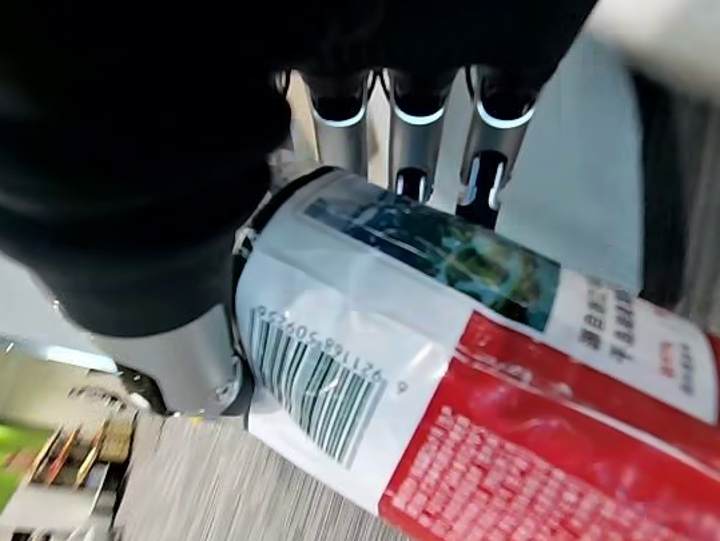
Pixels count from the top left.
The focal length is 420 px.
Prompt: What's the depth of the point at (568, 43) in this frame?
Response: 7.2 cm

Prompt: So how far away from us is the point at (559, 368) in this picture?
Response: 7.1 cm

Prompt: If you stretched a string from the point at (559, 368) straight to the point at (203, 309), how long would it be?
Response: 6.0 cm

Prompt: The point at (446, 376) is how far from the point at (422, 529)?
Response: 2.9 cm

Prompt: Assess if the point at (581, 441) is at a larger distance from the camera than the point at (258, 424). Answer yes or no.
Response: No

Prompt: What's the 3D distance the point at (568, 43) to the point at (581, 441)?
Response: 6.3 cm

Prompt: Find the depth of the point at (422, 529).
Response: 7.4 cm

